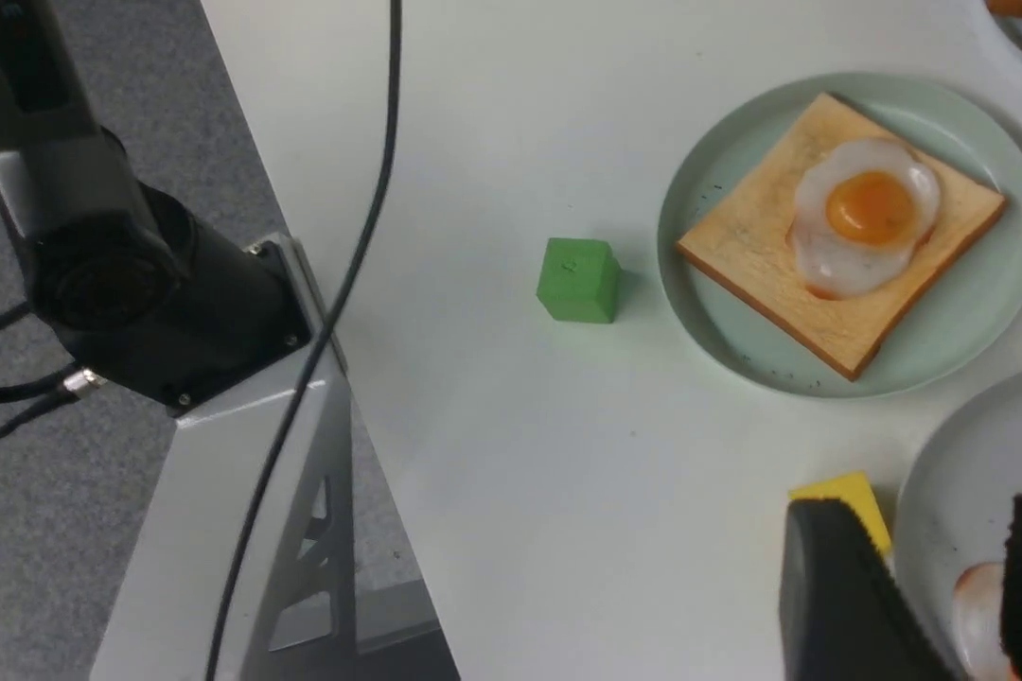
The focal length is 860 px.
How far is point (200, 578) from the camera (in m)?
0.507
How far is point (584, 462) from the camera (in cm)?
44.9
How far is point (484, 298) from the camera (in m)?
0.501
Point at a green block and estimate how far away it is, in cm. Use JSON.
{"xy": [578, 278], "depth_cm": 44.9}
